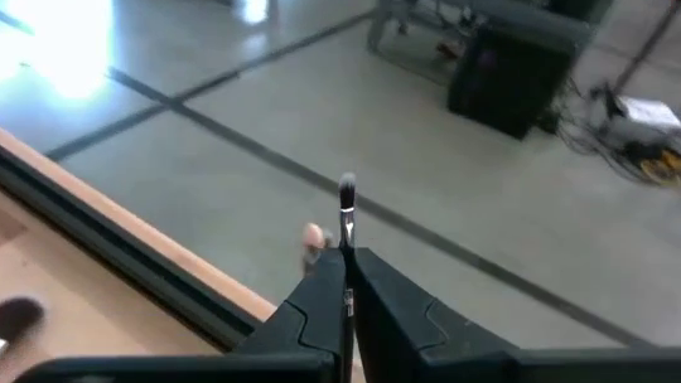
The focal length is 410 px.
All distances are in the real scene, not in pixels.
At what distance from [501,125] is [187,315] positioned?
2324 millimetres

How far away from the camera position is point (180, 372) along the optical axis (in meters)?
0.033

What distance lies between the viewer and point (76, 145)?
1.539 meters

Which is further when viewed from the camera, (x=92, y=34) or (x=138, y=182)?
(x=92, y=34)

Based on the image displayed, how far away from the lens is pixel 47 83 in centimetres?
179.0

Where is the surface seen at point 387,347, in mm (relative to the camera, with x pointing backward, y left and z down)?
(-75, -9, 28)

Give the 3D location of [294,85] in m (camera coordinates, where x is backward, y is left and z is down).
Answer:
(-2.236, 0.253, -0.579)

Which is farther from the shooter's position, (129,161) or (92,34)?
(92,34)

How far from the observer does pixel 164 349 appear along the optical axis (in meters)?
0.216

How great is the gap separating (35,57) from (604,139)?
3.112 metres

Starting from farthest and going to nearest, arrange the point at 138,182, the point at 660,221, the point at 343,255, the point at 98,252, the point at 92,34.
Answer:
the point at 92,34, the point at 660,221, the point at 138,182, the point at 98,252, the point at 343,255

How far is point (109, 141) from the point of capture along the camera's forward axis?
1591mm

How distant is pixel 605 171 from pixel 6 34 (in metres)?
3.191

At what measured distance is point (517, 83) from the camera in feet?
7.105

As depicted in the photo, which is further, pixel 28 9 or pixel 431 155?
pixel 28 9

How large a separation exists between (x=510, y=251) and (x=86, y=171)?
1610 mm

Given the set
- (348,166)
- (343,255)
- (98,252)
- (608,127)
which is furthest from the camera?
(608,127)

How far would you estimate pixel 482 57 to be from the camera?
7.133 ft

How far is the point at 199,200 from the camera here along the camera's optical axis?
4.772 ft

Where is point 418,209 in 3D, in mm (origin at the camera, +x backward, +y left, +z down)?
(-1664, -307, 74)

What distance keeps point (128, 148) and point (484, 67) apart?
177.0cm

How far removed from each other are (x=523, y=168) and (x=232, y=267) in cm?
151.0

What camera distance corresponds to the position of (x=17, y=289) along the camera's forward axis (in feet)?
0.728
